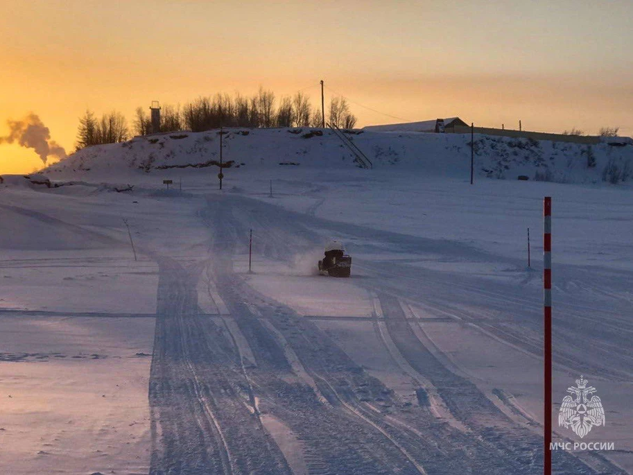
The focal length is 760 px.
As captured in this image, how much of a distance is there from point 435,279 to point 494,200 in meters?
32.4

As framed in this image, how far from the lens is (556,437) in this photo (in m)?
6.73

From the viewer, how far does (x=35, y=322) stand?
12.6m

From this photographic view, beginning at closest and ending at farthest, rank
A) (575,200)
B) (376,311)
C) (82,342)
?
1. (82,342)
2. (376,311)
3. (575,200)

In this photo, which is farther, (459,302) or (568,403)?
(459,302)

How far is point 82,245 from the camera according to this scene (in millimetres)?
28409

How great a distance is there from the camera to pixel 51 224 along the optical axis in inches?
1304

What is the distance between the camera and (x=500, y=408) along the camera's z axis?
7.70m

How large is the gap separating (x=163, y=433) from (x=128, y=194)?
4782cm

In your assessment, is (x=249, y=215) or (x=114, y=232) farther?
(x=249, y=215)

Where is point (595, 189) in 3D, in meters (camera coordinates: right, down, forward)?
(23.33, -4.00, 63.54)

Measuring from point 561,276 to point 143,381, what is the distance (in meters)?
13.8

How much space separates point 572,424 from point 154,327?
7281 millimetres

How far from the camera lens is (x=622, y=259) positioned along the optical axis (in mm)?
24579

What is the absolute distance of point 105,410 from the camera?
749 cm

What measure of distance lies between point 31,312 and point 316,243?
55.3 ft

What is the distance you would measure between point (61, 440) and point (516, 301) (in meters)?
11.1

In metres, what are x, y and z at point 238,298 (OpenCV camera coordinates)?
(-1.63, 1.27, 15.72)

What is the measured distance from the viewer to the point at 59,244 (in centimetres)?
2841

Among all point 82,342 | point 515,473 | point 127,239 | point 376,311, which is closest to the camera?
point 515,473

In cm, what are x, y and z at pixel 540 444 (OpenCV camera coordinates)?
(192, 177, 649)

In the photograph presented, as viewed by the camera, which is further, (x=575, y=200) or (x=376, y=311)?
(x=575, y=200)

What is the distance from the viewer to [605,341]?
11.5 meters
